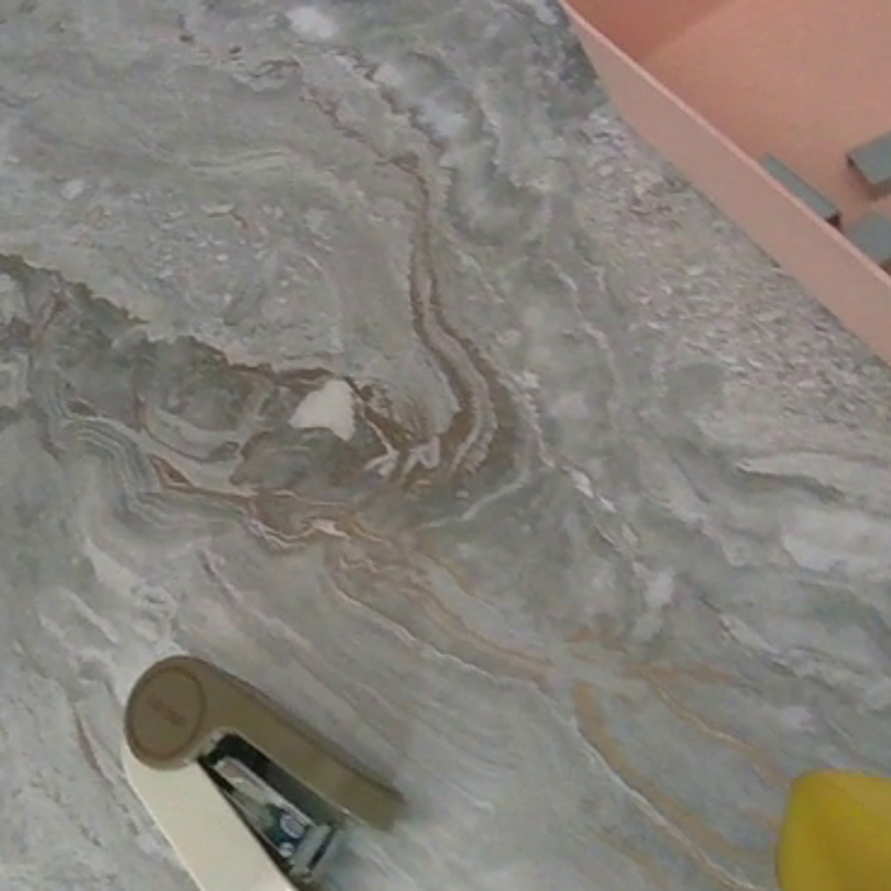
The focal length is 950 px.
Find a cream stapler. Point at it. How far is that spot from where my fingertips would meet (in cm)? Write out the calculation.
Where the fingertips would meet: pixel (318, 826), depth ≈ 9.3 cm
Cream stapler: pixel (252, 795), depth ≈ 20.2 cm
Ahead = object depth - fingertip depth = 20.2 - 9.3 = 10.9 cm
Right of the fingertips ≈ -1.3 cm
Down from the fingertips ≈ 3.5 cm
Straight-line distance = √(ahead² + right² + down²) = √(10.9² + (-1.3)² + 3.5²) = 11.5 cm
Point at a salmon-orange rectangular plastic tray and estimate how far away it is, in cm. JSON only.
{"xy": [790, 22], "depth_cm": 25.5}
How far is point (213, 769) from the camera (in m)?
0.21
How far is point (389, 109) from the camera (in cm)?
31.5
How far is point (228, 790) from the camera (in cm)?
20.2
